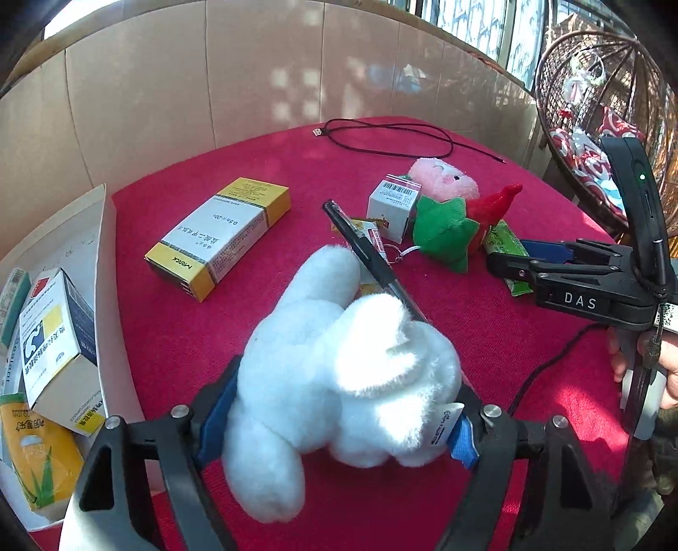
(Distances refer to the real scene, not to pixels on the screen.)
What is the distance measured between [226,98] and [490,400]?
44.8cm

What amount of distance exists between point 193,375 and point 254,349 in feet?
0.227

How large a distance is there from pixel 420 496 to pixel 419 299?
0.118m

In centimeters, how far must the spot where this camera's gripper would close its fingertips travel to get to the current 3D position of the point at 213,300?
8.6

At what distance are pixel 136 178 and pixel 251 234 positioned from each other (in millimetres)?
263

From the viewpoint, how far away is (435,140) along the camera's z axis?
1.283 ft

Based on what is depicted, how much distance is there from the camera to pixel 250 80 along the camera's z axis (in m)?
0.281

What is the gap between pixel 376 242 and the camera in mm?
162

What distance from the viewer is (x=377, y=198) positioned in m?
0.182

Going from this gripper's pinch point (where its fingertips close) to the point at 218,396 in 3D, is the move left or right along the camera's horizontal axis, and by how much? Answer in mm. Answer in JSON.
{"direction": "left", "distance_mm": 41}

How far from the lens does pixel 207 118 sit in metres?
0.284

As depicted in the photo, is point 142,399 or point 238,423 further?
point 142,399

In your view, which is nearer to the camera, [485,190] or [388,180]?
[388,180]

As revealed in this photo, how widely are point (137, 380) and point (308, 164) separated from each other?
276mm

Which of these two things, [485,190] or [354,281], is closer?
[354,281]

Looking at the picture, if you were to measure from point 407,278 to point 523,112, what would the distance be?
1752 millimetres

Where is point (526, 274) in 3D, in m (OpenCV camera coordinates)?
(0.130, -0.008, 0.143)

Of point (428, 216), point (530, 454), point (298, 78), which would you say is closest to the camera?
point (530, 454)

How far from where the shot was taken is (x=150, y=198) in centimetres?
23.7

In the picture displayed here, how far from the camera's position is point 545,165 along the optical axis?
4.364ft

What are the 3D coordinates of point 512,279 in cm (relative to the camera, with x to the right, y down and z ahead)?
(13.2, -0.5, 16.3)

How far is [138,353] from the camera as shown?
12.5 centimetres

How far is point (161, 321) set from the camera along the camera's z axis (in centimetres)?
14.1

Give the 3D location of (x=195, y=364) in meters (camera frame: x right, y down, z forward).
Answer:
(-0.078, 0.043, 0.126)

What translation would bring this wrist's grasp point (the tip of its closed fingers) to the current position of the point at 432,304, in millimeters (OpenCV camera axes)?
(64, -23, 32)

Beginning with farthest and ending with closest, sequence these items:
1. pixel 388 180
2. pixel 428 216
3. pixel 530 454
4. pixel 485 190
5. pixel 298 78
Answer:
pixel 298 78
pixel 485 190
pixel 388 180
pixel 428 216
pixel 530 454

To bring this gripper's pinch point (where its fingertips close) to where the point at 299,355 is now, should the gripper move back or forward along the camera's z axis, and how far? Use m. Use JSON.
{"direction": "back", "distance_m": 0.052}
